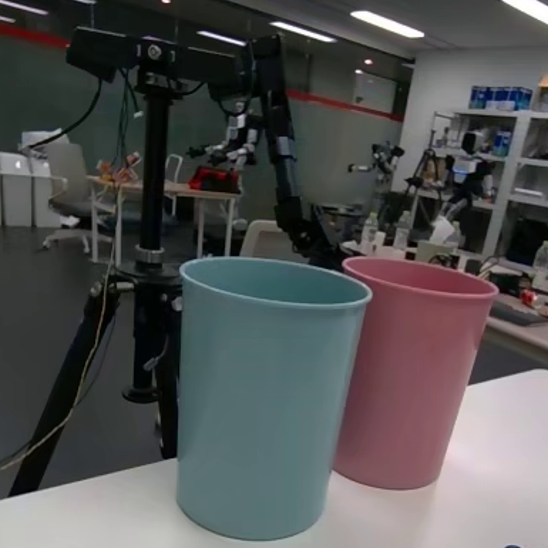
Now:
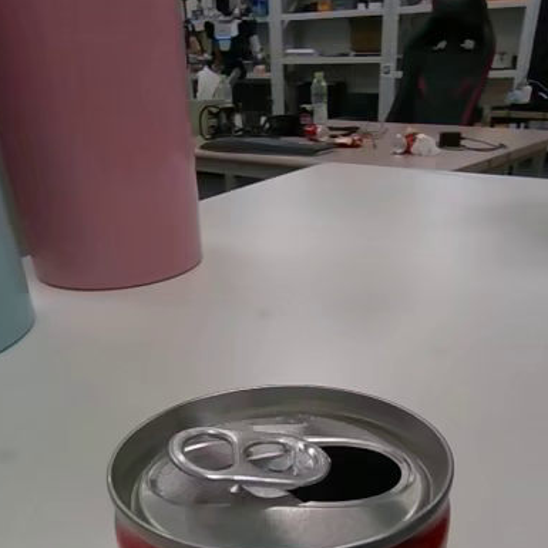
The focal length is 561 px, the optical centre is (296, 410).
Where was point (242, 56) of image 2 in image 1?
[473, 190]
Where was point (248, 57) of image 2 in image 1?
[478, 192]
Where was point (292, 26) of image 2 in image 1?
[527, 169]
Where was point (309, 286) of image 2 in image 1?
[525, 533]
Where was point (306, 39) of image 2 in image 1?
[538, 182]
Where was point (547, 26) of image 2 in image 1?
out of view
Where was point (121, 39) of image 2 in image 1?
[447, 345]
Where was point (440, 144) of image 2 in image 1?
out of view
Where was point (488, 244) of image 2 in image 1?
out of view
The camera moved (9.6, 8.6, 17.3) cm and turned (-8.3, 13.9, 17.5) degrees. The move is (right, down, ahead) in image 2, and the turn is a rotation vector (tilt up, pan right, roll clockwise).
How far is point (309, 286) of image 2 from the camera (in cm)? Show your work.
Same point in image 1: (525, 533)
Lens distortion: small
With the camera's turn undone = (525, 533) rotated by (8.3, -13.9, -17.5) degrees = (390, 397)
Shift in y = 397 - 286 = 111 px
Pixels from centre = 397 - 410 = -13 px
Depth = (focal length * move down - pixels from centre * move ahead) / shift = (561 * 8.6 - (-13) * 17.3) / 111 = (4824.6 - (-224.9)) / 111 = 5049.5 / 111 = 45.5 cm
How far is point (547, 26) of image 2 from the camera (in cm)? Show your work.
Same point in image 1: out of view, so can't triangulate
Depth ≈ 307.2 cm
